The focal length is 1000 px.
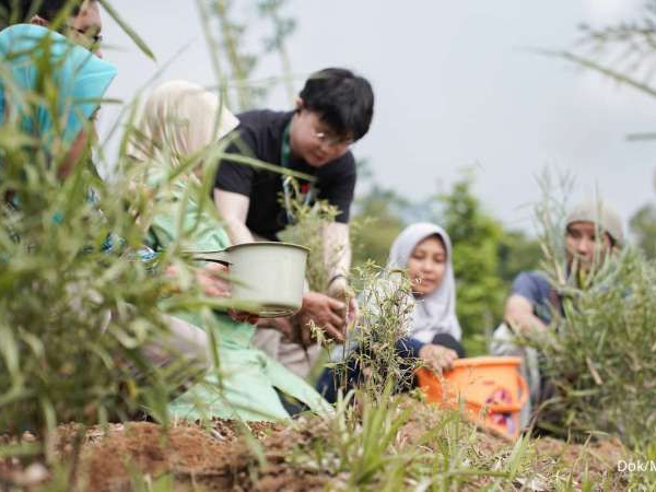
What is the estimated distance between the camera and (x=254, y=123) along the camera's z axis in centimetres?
420

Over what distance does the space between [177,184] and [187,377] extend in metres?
0.63

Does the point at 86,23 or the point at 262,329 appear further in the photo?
the point at 262,329

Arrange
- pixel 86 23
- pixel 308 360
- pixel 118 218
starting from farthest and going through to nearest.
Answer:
pixel 308 360 > pixel 86 23 > pixel 118 218

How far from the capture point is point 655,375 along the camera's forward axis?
13.6 ft

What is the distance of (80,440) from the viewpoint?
154cm

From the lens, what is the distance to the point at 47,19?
3068 millimetres

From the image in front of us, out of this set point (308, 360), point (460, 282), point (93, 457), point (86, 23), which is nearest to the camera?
point (93, 457)

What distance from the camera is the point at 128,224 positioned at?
1.54m

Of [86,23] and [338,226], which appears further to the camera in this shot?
[338,226]

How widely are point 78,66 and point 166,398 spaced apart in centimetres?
61

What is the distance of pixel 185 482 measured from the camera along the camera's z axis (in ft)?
5.92

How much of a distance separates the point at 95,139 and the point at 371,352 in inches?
40.9

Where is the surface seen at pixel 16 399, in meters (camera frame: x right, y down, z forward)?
(-0.47, 0.23, 1.50)

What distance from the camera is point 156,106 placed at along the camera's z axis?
3.57 meters

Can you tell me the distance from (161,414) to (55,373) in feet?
0.56

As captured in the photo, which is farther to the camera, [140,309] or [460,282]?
[460,282]

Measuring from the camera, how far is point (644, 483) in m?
2.79

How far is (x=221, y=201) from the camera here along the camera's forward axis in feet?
12.8

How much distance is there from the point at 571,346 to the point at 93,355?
10.4 feet

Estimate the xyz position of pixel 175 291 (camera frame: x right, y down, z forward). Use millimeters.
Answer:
(-246, 73, 1614)

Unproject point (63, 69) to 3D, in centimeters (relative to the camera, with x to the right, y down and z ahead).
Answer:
(-49, -33, 186)

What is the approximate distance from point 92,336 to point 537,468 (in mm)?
1503
